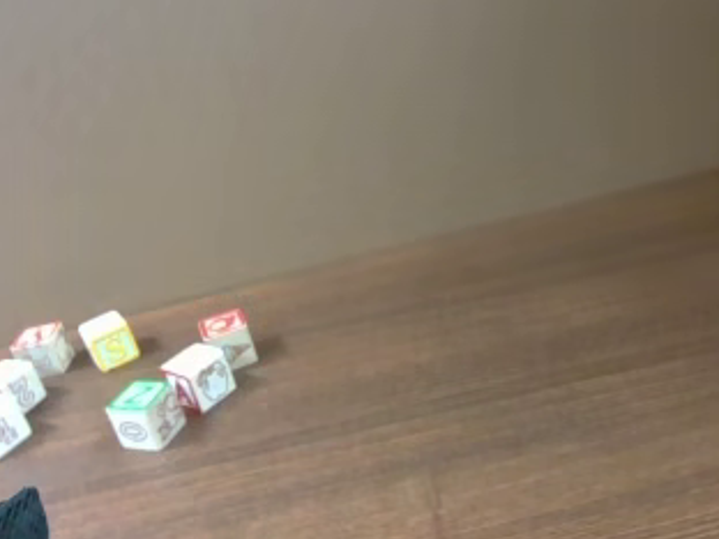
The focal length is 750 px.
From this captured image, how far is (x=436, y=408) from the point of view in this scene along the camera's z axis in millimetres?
422

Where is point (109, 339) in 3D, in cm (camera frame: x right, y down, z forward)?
(-17.8, 5.0, 54.8)

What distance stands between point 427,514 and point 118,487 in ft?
0.596

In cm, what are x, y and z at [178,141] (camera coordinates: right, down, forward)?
(-13.8, -9.8, 58.2)

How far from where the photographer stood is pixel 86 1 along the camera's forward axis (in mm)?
535

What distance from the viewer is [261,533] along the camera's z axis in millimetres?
366

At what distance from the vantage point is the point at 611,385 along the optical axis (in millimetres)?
403

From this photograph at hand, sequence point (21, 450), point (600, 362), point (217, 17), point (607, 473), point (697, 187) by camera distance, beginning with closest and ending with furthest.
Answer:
point (607, 473) → point (600, 362) → point (21, 450) → point (217, 17) → point (697, 187)

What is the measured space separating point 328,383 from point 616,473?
7.46 inches

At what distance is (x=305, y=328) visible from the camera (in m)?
0.542

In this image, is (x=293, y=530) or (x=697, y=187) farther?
(x=697, y=187)

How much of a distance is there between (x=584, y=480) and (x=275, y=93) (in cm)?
36.7

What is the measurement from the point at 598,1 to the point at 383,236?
0.252 metres

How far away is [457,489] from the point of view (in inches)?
14.17

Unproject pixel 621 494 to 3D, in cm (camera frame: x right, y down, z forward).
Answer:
(11.9, 10.2, 33.2)

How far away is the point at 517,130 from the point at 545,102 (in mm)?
31

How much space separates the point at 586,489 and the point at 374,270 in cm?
29.4

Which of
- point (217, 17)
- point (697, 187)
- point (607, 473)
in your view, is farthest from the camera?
point (697, 187)

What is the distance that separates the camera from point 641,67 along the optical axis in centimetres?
59.1

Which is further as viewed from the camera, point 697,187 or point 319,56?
point 697,187

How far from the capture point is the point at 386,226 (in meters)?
0.627

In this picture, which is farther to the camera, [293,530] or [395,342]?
[395,342]

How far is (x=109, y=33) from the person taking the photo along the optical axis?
0.546m
